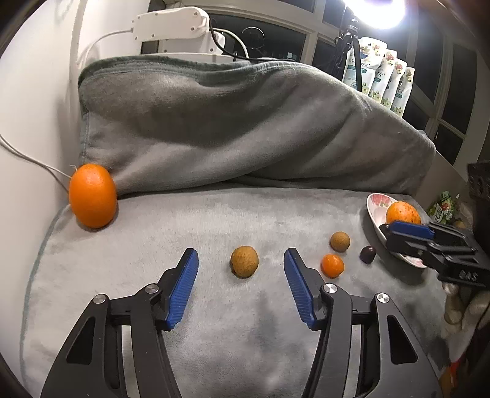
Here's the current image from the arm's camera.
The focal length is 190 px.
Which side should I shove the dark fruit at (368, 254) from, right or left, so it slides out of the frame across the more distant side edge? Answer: Right
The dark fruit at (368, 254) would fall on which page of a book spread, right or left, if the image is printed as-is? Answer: Right
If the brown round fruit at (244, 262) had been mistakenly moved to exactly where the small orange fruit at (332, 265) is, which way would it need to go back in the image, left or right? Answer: Left
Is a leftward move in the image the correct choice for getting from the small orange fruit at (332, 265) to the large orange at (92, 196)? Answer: Yes
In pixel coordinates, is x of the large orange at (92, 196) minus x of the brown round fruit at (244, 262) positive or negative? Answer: Negative
